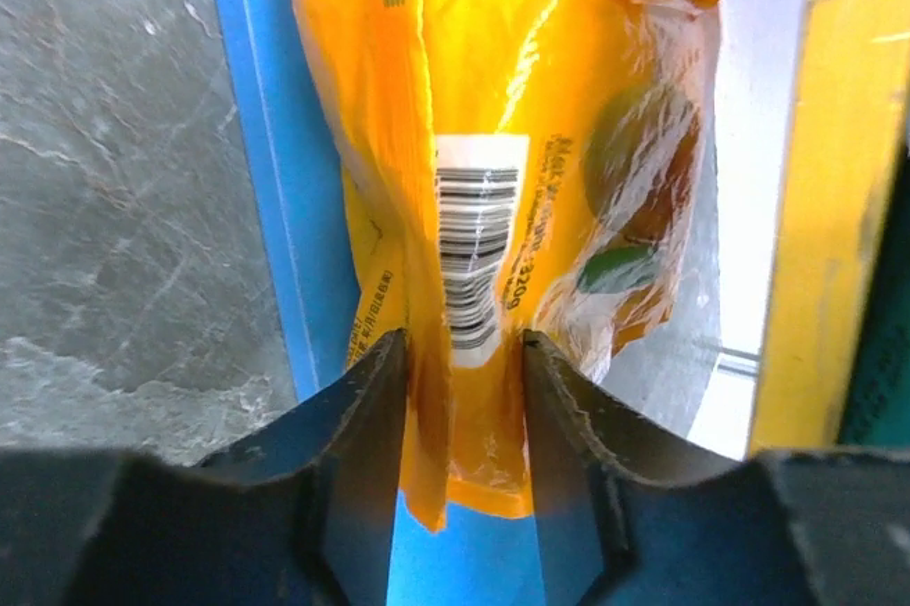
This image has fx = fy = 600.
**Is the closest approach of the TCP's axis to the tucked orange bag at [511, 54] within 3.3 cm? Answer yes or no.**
No

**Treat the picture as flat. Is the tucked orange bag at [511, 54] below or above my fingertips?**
Above

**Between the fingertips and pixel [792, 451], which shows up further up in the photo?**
The fingertips

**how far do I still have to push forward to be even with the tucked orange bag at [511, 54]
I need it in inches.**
Roughly 1.0 in

